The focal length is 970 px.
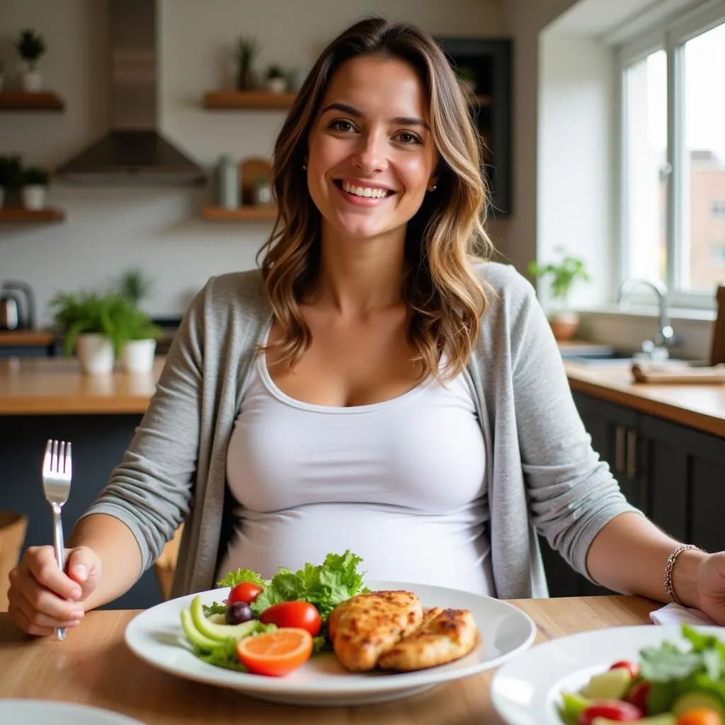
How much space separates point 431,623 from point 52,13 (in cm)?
530

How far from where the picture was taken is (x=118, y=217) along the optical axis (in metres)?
5.48

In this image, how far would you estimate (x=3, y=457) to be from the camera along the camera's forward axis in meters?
2.88

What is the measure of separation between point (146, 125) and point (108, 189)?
0.43 meters

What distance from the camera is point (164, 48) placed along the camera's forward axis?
537 centimetres

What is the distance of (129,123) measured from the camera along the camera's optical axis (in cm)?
532

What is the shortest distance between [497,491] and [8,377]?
2.08 meters

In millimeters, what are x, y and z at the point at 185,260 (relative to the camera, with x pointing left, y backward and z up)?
(1000, -5500, 575)

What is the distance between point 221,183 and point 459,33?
157 centimetres

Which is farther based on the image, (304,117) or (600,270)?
(600,270)

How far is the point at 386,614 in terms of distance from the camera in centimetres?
86

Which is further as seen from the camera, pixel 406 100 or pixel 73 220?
pixel 73 220

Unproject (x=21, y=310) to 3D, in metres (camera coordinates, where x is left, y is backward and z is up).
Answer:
(1.89, -5.38, 0.29)

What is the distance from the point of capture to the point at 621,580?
1.18 m

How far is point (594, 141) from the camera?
457 cm

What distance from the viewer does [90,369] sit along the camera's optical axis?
3021 millimetres

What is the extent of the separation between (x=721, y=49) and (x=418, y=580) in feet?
9.44

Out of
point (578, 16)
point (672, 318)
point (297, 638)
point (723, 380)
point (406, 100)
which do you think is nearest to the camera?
point (297, 638)

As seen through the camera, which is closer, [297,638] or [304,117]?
[297,638]

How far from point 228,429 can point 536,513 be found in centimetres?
48

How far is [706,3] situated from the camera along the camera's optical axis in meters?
3.55

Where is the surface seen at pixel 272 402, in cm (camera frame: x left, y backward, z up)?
(13, -146, -6)

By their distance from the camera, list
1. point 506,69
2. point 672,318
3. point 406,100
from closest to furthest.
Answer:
point 406,100 → point 672,318 → point 506,69
